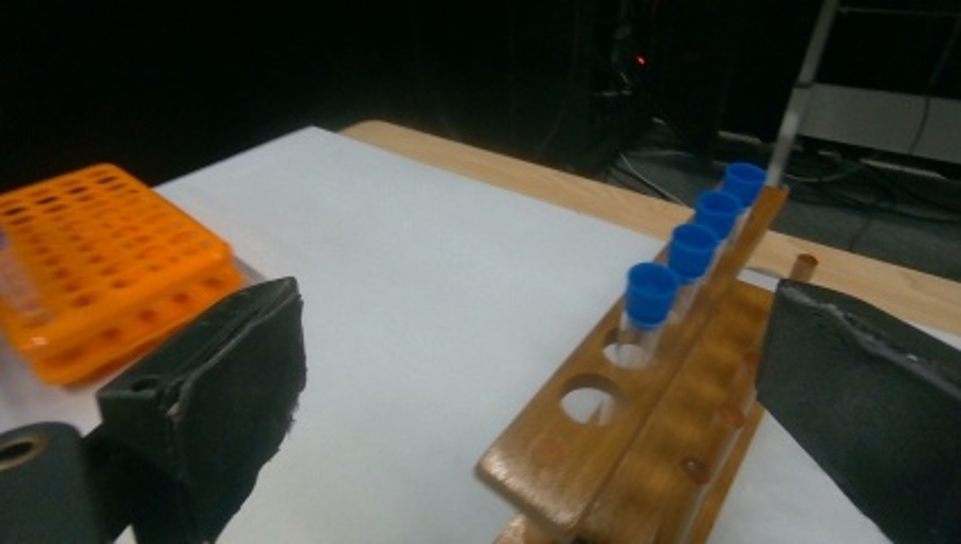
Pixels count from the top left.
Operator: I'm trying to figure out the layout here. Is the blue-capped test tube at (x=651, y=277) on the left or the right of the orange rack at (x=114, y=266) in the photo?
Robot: right
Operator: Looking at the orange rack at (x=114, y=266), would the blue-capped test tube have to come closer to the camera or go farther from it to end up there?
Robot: farther
